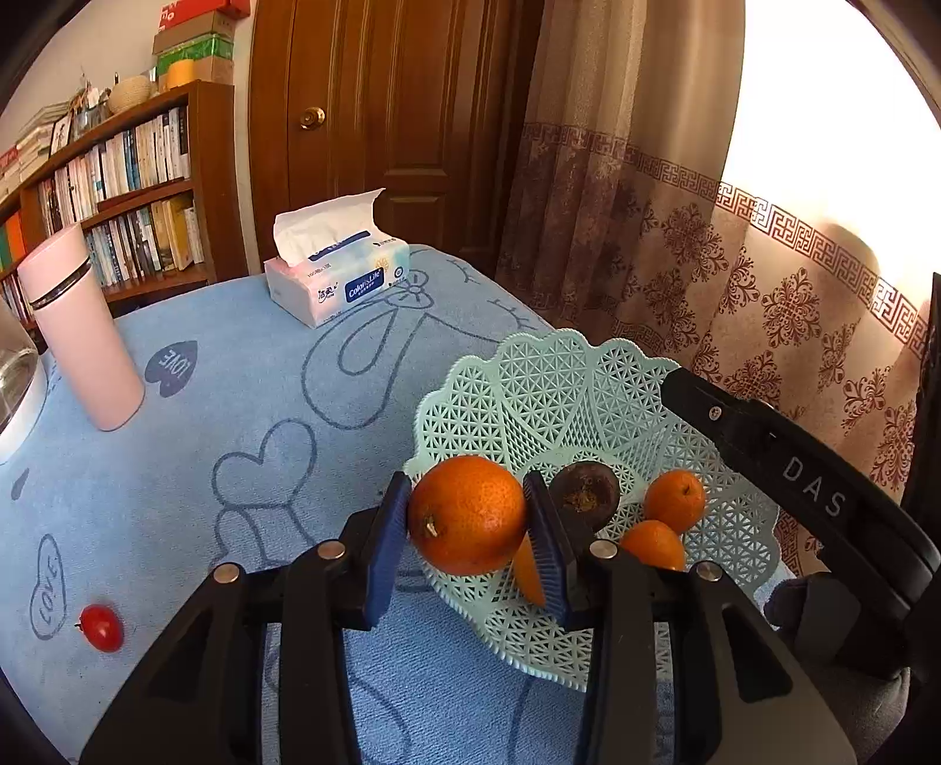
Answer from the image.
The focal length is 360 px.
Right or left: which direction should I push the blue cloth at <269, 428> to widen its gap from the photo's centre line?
left

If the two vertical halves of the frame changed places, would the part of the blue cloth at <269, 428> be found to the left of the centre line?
no

